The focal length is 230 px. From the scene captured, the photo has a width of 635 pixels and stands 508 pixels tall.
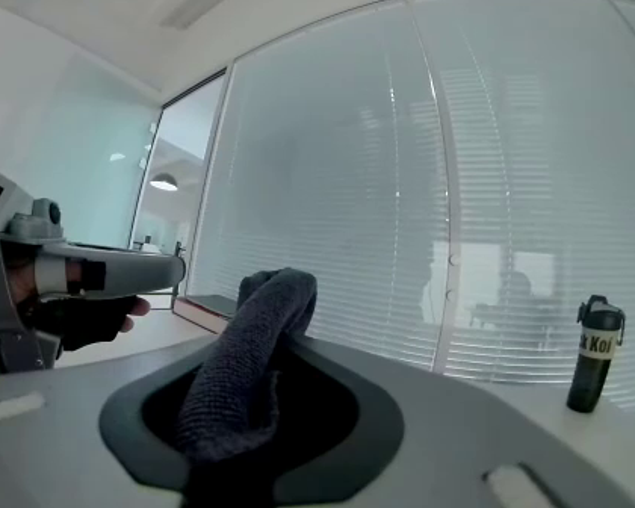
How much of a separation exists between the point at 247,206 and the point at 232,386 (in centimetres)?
97.7

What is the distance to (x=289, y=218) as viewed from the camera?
2.868 ft

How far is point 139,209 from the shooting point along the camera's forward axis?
1.59 meters

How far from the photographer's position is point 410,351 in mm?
656

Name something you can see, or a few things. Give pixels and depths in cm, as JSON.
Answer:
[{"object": "cloth", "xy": [245, 369], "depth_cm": 7.4}]

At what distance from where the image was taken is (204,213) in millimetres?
1080

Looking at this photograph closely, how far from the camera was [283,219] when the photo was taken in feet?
2.90

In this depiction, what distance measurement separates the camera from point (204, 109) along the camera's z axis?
1456mm

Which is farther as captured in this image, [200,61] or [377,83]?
[200,61]

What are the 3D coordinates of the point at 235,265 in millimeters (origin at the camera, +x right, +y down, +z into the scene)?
(-358, 55, 959)

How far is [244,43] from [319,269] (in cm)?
159.0

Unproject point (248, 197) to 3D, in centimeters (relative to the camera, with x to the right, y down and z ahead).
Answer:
(-30.4, -25.5, 97.0)

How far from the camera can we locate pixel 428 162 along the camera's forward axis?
690 mm

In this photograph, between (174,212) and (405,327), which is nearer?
(405,327)

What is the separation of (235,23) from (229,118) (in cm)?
107.3

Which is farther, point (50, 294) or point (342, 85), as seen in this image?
point (342, 85)

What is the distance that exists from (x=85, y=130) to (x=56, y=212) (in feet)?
6.40

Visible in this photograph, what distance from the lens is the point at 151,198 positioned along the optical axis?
1739 millimetres
